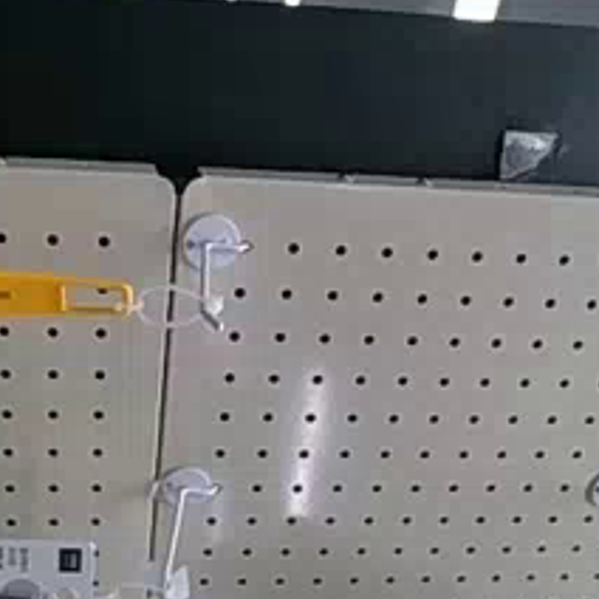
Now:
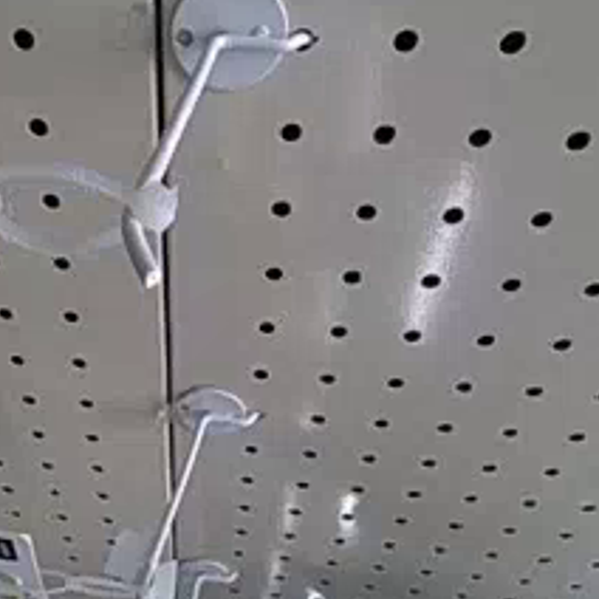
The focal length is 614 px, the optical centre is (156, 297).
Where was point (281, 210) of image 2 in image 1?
[234, 337]
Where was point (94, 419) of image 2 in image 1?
[100, 501]
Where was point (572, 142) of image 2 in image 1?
[376, 299]
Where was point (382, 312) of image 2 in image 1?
[293, 401]
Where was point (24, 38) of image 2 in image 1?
[104, 241]
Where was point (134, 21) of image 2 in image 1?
[162, 235]
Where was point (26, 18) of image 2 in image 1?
[106, 230]
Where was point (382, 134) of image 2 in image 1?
[285, 294]
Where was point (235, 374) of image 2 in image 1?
[203, 454]
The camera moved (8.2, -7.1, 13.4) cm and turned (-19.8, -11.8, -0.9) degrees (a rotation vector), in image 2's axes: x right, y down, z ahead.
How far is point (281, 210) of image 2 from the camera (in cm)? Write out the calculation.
Same point in image 1: (234, 337)
Lens distortion: small
Without the rotation = (234, 337) rotated by (19.8, 11.8, 0.9) degrees = (376, 118)
Shift in x = 376 - 281 = 95 px
Pixels from centre = 376 - 156 = 220 px
Depth = (focal length * move right - pixels from centre * move ahead) / shift = (614 * 8.2 - 220 * 13.4) / 95 = (5034.8 - 2948) / 95 = 2086.8 / 95 = 22.0 cm
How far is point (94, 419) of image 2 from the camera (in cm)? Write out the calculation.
Same point in image 1: (100, 501)
Lens distortion: small
Without the rotation = (100, 501) rotated by (19.8, 11.8, 0.9) degrees = (226, 281)
Shift in y = 281 - 419 = -138 px
Pixels from centre = 281 - 297 = -16 px
Depth = (focal length * move down - pixels from centre * move ahead) / shift = (614 * (-7.1) - (-16) * 13.4) / (-138) = (-4359.4 - (-214.4)) / (-138) = -4145 / (-138) = 30.0 cm
